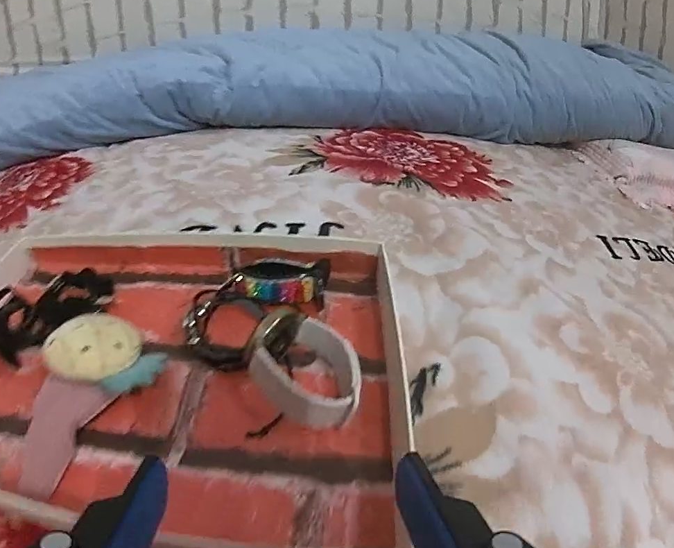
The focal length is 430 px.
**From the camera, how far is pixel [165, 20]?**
The camera is separated from pixel [165, 20] by 87.7 centimeters.

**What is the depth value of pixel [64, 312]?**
The distance from the camera to pixel [64, 312] is 27.4 centimeters.

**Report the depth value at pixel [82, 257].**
The distance between the lens and pixel [82, 257] is 33.0 centimeters.

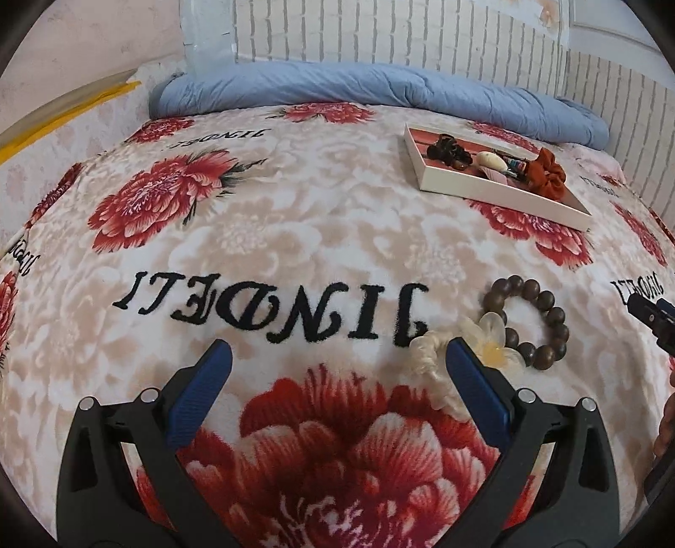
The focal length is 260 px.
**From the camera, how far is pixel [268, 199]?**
The camera is separated from pixel [268, 199] by 28.5 centimeters.

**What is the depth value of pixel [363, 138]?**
The distance from the camera to pixel [363, 138] is 45.2 centimeters.

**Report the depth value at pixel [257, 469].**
The distance between the lens and pixel [257, 469] is 10.1 centimeters.

